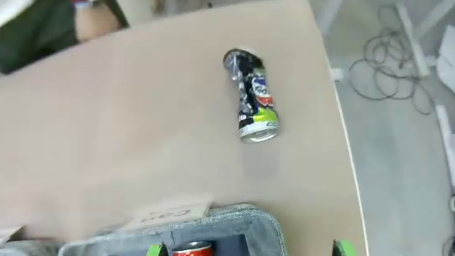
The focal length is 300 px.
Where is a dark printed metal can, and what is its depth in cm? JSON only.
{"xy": [258, 117], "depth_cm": 36.9}
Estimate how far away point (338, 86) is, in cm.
132.3
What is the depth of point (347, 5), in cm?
136.5
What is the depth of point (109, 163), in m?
0.42
